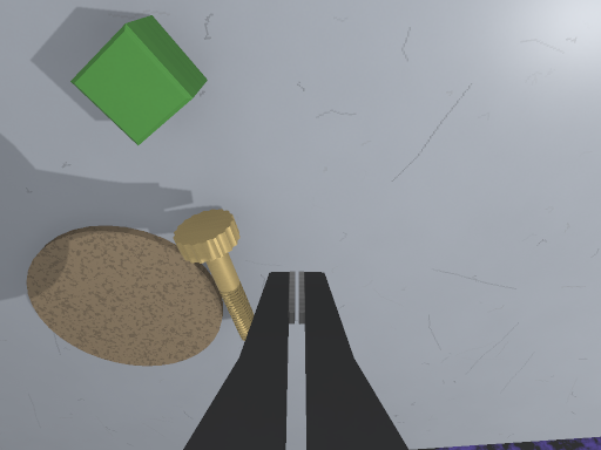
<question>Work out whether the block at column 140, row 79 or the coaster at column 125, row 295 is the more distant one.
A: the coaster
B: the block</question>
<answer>A</answer>
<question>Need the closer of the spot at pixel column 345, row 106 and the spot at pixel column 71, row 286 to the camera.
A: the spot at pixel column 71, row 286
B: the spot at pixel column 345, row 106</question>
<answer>B</answer>
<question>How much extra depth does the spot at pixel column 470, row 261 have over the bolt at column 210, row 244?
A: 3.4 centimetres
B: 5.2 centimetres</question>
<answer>A</answer>
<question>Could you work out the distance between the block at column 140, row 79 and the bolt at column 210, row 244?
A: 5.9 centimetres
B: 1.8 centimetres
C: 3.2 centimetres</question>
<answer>A</answer>
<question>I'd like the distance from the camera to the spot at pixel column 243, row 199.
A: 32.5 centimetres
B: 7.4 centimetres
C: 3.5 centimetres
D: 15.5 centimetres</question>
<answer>D</answer>
